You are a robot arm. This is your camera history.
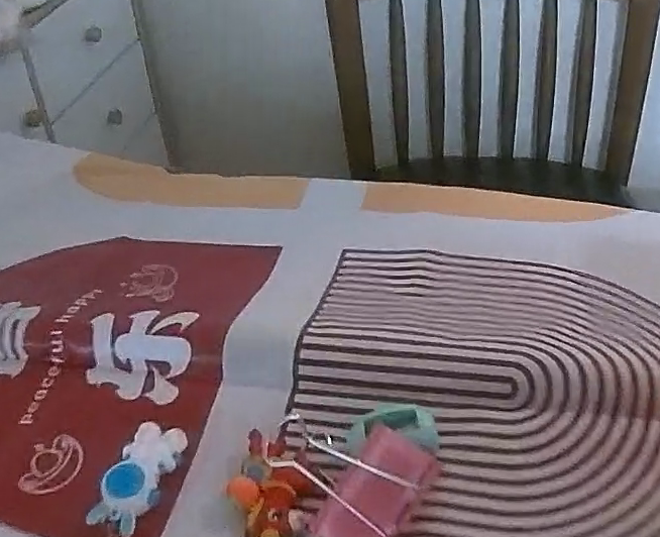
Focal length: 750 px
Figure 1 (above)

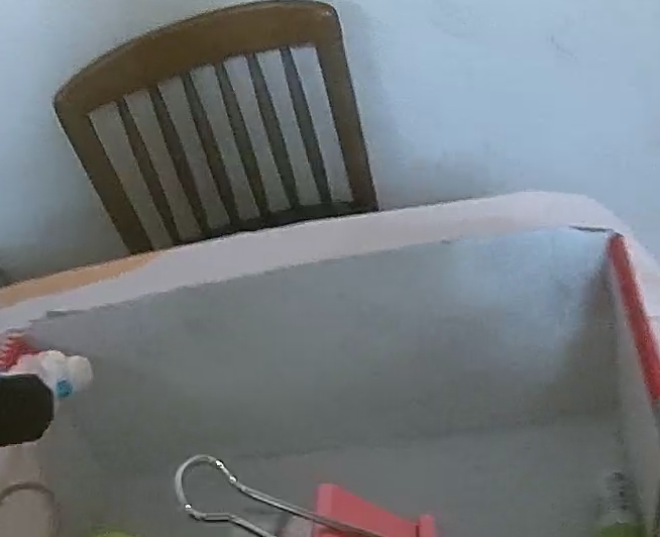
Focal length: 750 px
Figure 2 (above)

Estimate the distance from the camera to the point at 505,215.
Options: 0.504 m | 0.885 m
0.504 m
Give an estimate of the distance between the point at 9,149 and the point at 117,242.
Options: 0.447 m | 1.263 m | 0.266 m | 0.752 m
0.266 m
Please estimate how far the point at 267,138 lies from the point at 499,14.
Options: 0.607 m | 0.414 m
0.414 m
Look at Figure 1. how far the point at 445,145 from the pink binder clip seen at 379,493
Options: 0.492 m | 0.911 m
0.911 m
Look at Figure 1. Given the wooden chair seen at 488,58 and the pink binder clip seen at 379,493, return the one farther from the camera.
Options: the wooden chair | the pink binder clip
the wooden chair
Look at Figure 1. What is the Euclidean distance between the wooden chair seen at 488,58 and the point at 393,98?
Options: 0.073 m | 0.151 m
0.151 m
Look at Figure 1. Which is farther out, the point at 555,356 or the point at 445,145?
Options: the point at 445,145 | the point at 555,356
the point at 445,145
